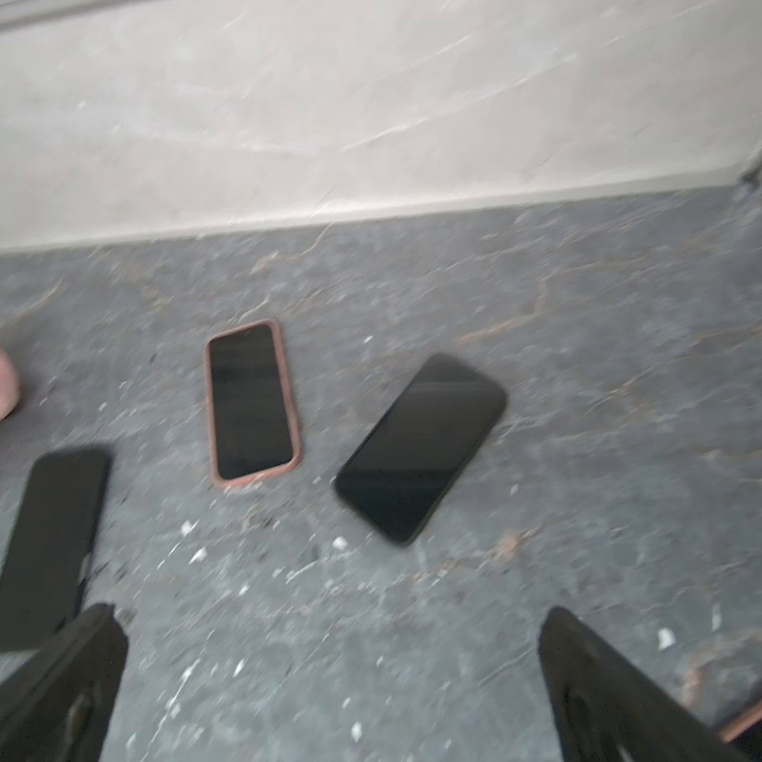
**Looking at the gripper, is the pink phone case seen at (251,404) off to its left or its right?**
left

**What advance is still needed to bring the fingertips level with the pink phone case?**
~10.7 inches

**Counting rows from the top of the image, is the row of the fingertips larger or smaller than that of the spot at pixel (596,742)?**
smaller

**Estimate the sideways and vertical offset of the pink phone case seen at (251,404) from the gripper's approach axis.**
left: 3.1 inches, then down: 4.0 inches

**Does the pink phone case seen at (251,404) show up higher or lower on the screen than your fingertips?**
higher

